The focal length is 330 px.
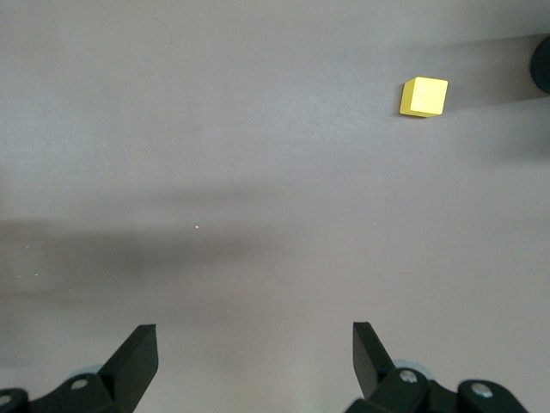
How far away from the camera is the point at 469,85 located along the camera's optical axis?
21.14 inches

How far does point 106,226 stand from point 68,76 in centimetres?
25.8

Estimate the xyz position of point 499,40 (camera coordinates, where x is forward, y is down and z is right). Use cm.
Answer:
(52.5, -26.6, 35.5)

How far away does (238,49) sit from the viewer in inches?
20.96

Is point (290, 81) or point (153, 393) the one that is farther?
point (153, 393)

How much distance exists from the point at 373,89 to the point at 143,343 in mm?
518

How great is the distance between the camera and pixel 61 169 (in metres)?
0.569

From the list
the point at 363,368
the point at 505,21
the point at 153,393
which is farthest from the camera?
the point at 153,393

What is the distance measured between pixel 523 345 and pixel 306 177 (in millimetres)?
513

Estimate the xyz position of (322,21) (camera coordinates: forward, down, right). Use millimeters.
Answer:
(524, -296, 72)

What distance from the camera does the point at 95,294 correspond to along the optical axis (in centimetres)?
60.8

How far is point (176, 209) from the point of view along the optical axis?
57.9 centimetres

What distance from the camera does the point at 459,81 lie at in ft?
1.759

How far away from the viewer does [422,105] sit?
0.496m

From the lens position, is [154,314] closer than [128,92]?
No

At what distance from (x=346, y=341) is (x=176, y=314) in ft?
1.047

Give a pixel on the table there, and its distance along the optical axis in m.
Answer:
(255, 340), 0.618 m

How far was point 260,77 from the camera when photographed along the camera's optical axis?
539 millimetres
